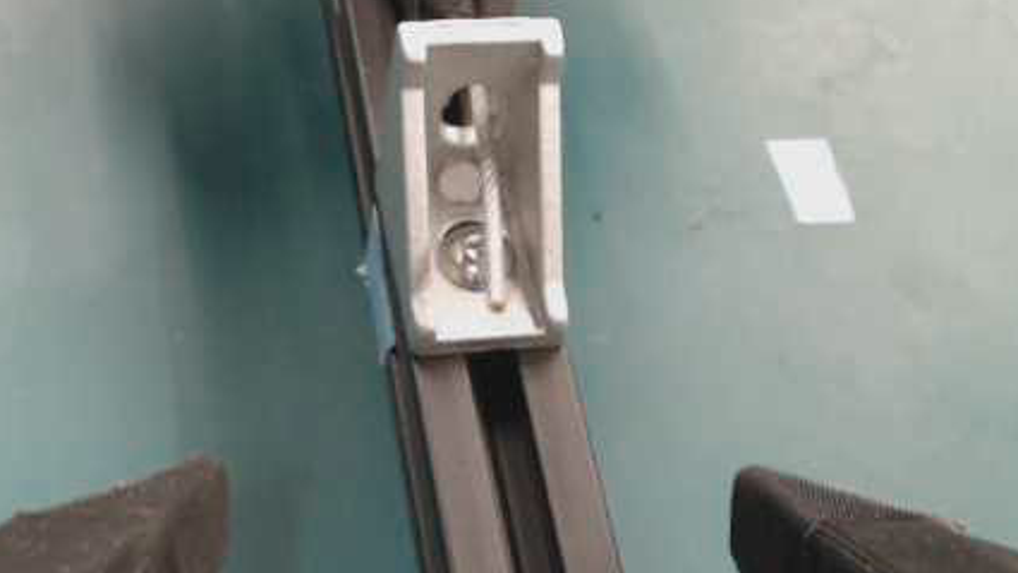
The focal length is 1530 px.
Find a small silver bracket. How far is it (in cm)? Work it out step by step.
Location: (468, 166)
Edge pixels: (467, 19), (473, 348)
Apparent size = √((473 - 467)² + (348 - 19)²) = 329 px
True size ≈ 3.7 cm
Distance = focal length × true size / apparent size = 1530 × 3.7 / 329 = 17.2 cm
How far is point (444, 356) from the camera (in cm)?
17.9
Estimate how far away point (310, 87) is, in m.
0.246
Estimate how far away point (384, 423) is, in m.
0.214
